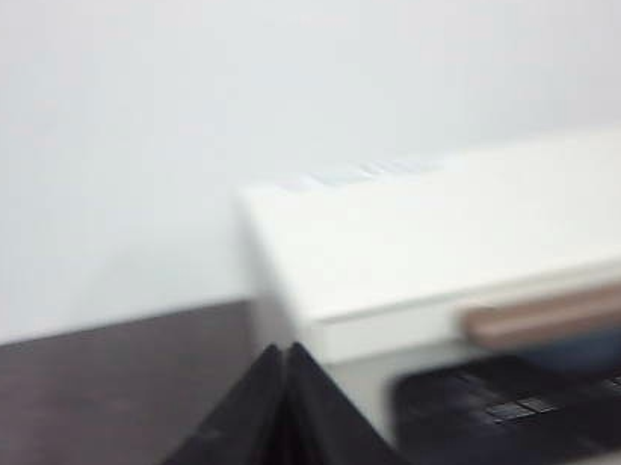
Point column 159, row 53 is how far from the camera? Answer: 68.4 centimetres
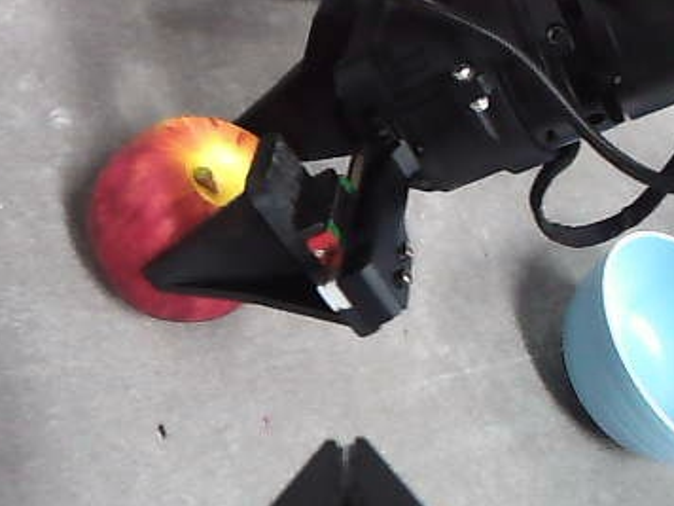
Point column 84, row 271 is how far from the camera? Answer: 33.5 centimetres
